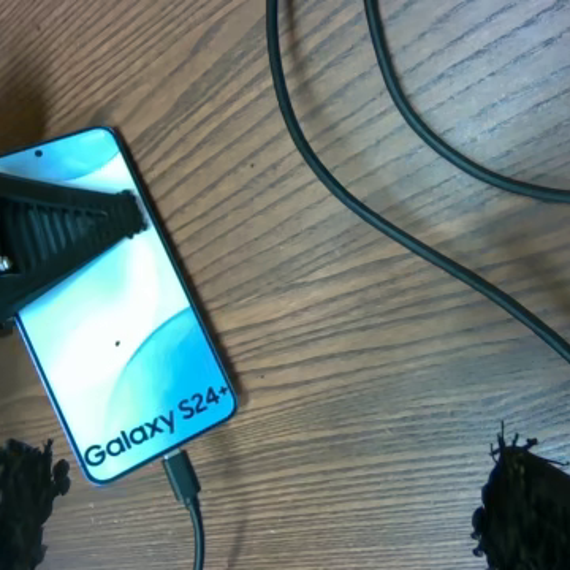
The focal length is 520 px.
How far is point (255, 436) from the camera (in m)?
0.26
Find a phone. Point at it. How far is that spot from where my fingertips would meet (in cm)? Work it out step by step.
Where the fingertips would meet: pixel (273, 471), depth ≈ 9.5 cm
Phone: pixel (114, 331), depth ≈ 24.5 cm
Forward = object depth - fingertip depth = 24.5 - 9.5 = 15.0 cm
Right of the fingertips ≈ -7.6 cm
Down from the fingertips ≈ -1.1 cm
Distance = √(forward² + right² + down²) = √(15.0² + (-7.6)² + (-1.1)²) = 16.9 cm
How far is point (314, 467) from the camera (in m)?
0.25
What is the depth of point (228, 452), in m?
0.27
